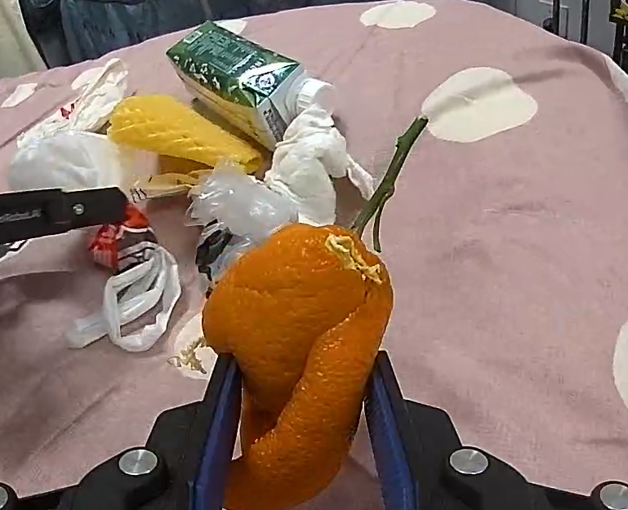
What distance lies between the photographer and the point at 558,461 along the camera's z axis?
0.131 metres

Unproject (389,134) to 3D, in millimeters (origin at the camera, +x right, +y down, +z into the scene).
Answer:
(45, -72, 293)

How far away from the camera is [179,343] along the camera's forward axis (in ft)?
0.776

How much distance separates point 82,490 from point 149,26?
1388mm

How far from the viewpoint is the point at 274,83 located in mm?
287

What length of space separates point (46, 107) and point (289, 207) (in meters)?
0.470

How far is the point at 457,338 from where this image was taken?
0.576 feet

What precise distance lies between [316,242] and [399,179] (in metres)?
0.176

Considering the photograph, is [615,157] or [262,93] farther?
[262,93]

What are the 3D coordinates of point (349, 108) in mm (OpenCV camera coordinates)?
(24, -96, 320)

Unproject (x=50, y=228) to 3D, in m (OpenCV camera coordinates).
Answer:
(-0.105, -0.010, 0.182)

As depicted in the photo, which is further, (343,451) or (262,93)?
(262,93)

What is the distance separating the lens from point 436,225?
0.233 metres

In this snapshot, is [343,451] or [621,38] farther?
[621,38]

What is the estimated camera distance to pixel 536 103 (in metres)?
0.267

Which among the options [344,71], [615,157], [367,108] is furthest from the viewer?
[344,71]

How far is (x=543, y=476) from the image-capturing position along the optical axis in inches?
5.02

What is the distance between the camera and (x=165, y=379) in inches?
8.32

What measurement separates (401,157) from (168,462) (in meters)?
0.220

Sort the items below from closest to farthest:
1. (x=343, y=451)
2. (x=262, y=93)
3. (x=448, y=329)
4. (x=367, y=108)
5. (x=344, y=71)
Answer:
(x=343, y=451), (x=448, y=329), (x=262, y=93), (x=367, y=108), (x=344, y=71)

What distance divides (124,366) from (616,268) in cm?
22.1

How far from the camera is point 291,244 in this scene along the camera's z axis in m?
0.109

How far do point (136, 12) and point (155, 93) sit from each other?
102.8cm
